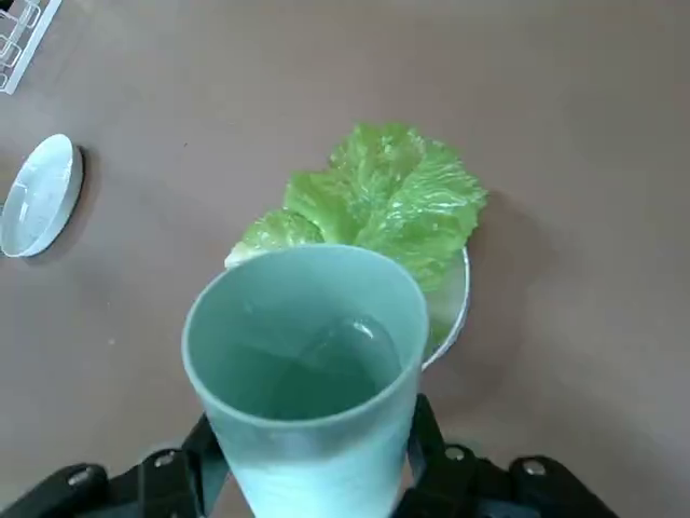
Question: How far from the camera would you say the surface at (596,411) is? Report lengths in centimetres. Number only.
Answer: 21.0

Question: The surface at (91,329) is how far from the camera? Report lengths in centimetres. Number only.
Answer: 45.4

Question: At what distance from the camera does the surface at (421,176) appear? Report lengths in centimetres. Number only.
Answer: 21.9

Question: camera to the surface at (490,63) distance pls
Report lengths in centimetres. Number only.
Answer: 29.4

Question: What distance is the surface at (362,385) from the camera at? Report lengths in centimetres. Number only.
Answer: 15.4

